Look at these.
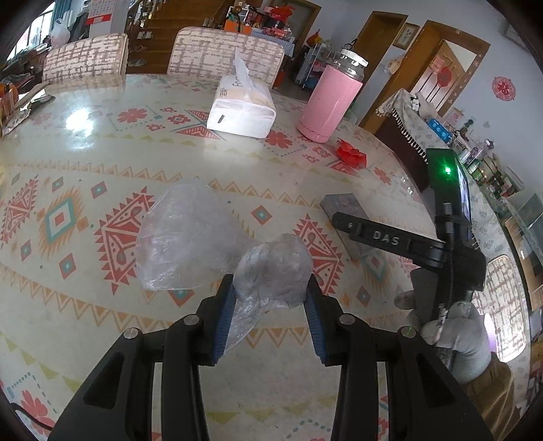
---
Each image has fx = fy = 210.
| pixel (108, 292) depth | 4.9 in |
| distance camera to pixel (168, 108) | 11.3 in |
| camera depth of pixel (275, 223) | 8.8 in |
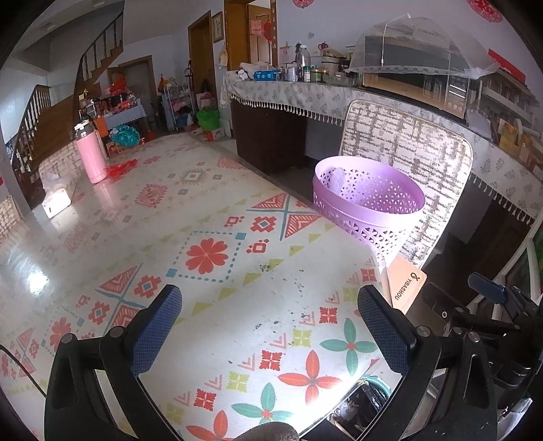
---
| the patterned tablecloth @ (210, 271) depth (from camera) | 8.8 in |
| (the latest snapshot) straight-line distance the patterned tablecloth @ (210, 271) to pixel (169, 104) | 162.7 in |
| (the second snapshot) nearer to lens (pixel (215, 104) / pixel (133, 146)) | pixel (133, 146) |
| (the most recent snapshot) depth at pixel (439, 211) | 17.3 in |
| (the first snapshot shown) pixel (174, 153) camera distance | 9.1 in |
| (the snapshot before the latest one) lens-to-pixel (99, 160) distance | 7.3 in |
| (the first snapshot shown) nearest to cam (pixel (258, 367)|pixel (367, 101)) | pixel (258, 367) |
